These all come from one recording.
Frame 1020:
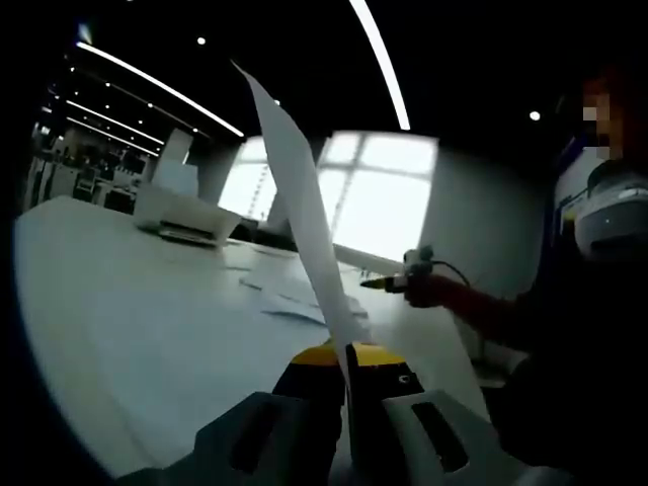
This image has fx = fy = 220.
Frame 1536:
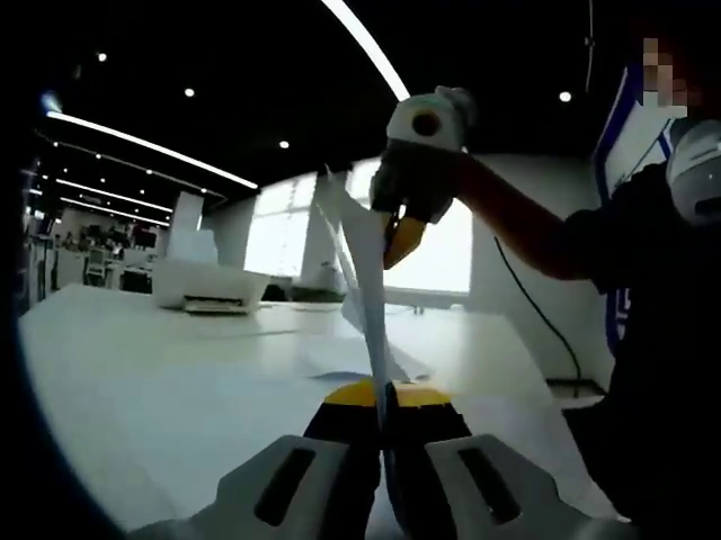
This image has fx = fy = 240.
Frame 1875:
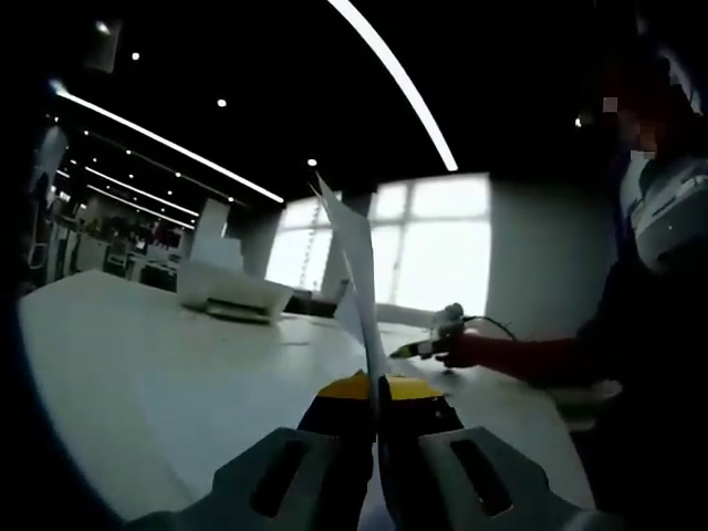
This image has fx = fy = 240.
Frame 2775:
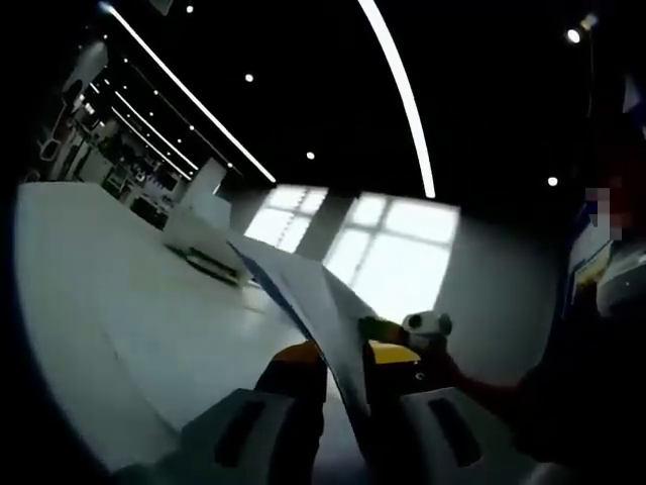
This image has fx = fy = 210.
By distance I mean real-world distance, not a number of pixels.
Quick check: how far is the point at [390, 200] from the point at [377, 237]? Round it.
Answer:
I'd say 70 cm.
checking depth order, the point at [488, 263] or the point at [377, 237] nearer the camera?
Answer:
That's the point at [488, 263].
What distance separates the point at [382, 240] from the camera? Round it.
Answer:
It's roughly 299 cm from the lens.
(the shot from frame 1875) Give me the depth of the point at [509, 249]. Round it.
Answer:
It's roughly 224 cm from the lens.
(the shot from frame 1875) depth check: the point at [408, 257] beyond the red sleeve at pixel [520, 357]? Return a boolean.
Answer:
True
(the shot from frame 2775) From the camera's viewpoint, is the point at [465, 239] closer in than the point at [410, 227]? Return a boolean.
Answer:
True
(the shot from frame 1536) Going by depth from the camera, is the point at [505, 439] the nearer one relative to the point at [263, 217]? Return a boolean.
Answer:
True
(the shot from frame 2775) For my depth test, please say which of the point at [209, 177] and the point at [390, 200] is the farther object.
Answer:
Probably the point at [209, 177].
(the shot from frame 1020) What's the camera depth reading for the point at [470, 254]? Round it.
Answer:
Estimated at 220 cm.
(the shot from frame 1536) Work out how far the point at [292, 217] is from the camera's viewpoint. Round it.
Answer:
Somewhere near 375 cm.
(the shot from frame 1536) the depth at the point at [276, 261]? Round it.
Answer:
It's 374 cm away.
